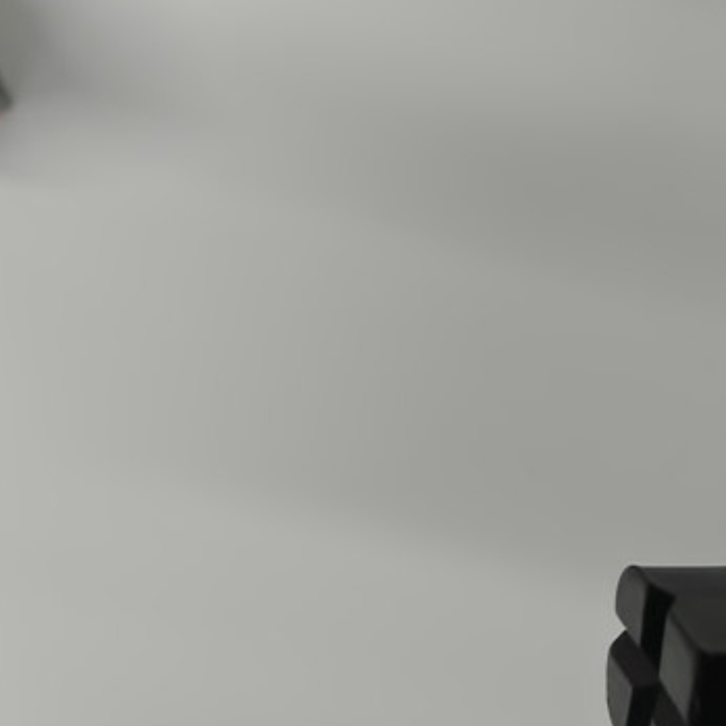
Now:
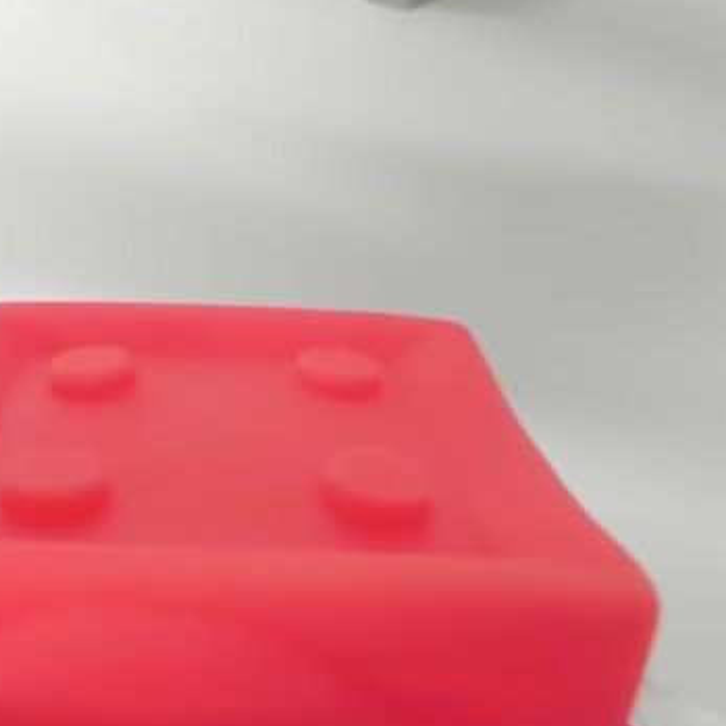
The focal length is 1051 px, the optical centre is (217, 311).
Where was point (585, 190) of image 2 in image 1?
[27, 288]
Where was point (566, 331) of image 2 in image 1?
[29, 376]
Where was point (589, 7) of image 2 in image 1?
[13, 177]
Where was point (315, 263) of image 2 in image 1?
out of view
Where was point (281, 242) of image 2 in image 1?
out of view
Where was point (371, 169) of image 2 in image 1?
out of view
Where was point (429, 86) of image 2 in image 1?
out of view
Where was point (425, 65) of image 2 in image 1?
out of view
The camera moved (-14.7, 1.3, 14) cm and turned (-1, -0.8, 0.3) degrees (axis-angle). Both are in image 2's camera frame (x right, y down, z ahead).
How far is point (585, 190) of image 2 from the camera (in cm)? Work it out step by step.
In image 1: (27, 288)
Lens distortion: small
With the camera's turn undone = (27, 288) rotated by (1, 0.8, -0.3) degrees = (42, 271)
Parallax in x = 42 − 585 = -543 px
Pixels from centre = 42 − 217 = -175 px
Depth = (focal length × move right − pixels from centre × move ahead) / parallax = (1051 × (-14.7) − (-175) × 14) / (-543) = (-15449.7 − (-2450)) / (-543) = -12999.7 / (-543) = 23.9 cm
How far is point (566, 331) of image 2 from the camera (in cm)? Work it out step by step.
In image 1: (29, 376)
Lens distortion: small
With the camera's turn undone = (29, 376) rotated by (1, 0.8, -0.3) degrees = (45, 358)
Parallax in x = 45 − 566 = -521 px
Pixels from centre = 45 − 217 = -172 px
Depth = (focal length × move right − pixels from centre × move ahead) / parallax = (1051 × (-14.7) − (-172) × 14) / (-521) = (-15449.7 − (-2408)) / (-521) = -13041.7 / (-521) = 25.0 cm
